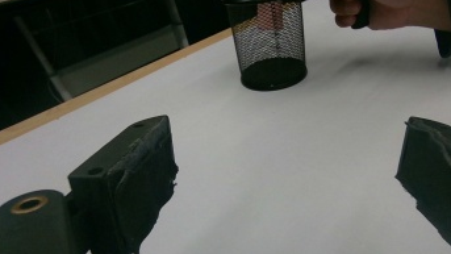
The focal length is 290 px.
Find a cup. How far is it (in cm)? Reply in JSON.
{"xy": [264, 17], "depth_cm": 28.5}
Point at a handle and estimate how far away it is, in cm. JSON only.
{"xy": [362, 21], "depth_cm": 31.8}
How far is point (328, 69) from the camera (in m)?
0.355
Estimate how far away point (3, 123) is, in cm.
132.8
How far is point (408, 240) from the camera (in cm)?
16.3
